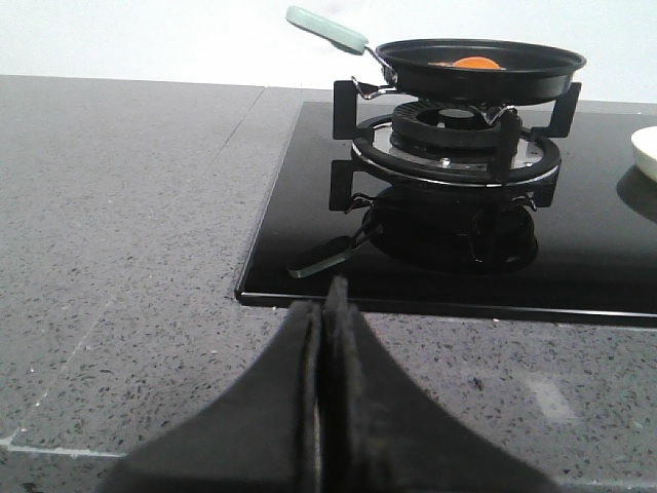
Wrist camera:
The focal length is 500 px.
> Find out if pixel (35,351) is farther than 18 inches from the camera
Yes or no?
no
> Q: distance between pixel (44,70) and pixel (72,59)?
1.8 inches
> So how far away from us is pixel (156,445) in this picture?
2.3 inches
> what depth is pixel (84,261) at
11.0 inches
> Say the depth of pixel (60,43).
26.9 inches
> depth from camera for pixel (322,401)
4.0 inches
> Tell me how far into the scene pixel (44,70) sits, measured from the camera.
27.6 inches
